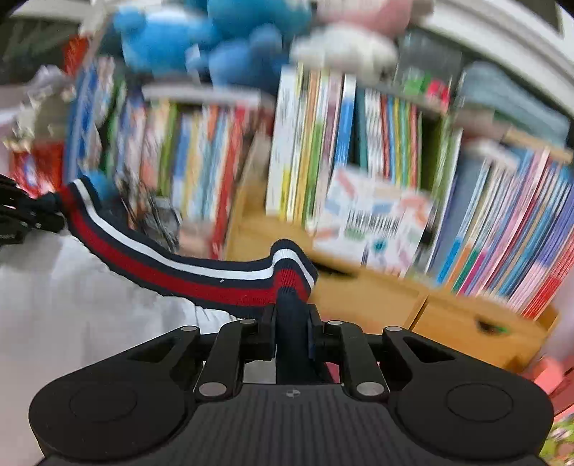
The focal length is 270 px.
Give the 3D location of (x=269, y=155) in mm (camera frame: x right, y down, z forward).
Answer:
(-30, -123, 344)

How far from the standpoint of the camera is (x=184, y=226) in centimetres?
35.4

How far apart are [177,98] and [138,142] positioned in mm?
93

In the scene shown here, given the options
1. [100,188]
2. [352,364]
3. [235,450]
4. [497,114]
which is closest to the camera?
[235,450]

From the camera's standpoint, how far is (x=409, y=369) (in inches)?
2.44

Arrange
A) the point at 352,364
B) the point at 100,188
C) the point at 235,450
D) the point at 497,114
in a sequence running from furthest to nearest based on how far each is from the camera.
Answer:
1. the point at 100,188
2. the point at 497,114
3. the point at 352,364
4. the point at 235,450

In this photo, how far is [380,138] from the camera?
30.6cm

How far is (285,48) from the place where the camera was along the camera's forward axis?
285 mm

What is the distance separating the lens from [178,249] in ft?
1.125

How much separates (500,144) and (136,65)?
52.5cm

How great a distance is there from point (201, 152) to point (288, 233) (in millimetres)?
163

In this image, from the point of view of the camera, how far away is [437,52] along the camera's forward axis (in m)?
0.316

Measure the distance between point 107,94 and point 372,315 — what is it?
0.501 m

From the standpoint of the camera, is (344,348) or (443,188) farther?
(443,188)

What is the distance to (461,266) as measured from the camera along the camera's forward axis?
278 millimetres

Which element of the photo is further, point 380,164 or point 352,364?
point 380,164

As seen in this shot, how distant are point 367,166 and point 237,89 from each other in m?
0.197

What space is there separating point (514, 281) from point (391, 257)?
20.6cm

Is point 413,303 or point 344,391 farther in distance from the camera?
point 413,303

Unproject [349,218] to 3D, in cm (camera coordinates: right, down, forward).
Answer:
(6.0, -3.1, 27.5)

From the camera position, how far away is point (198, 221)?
35.2 centimetres

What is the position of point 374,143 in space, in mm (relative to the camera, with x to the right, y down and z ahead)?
(103, -130, 309)

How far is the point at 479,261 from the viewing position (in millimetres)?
271
